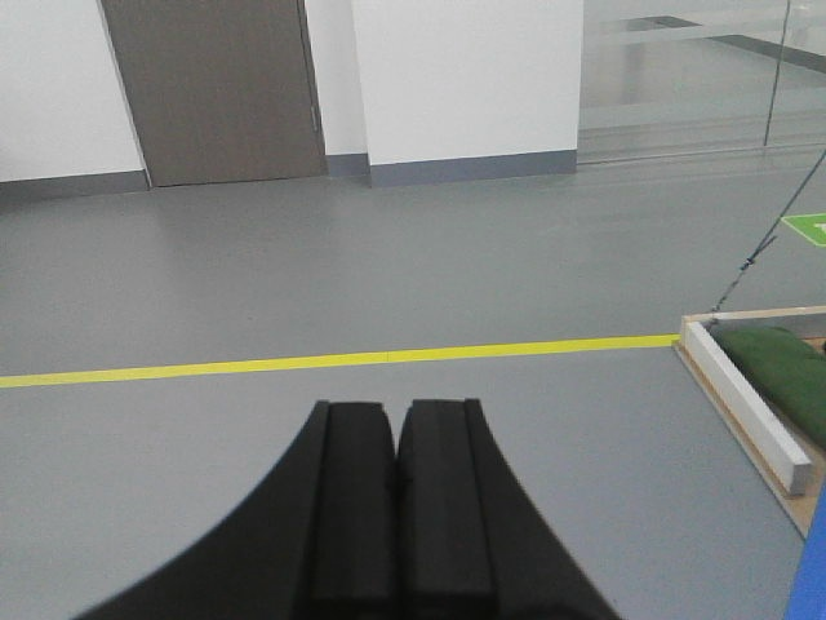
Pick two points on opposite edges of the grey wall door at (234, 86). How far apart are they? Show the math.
Actual size: about 89.6 cm
Edges: (126, 94), (314, 81)
Apparent size = sqrt((314 - 126)^2 + (94 - 81)^2) = 188 px
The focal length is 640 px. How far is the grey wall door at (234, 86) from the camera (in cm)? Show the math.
Depth = focal length * actual size / apparent size = 640 * 89.6 / 188 = 305.0 cm
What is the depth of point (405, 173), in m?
2.930
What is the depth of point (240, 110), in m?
3.067
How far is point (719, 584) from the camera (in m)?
1.044
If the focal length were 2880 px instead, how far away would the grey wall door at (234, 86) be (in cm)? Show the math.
Depth = focal length * actual size / apparent size = 2880 * 89.6 / 188 = 1372.6 cm
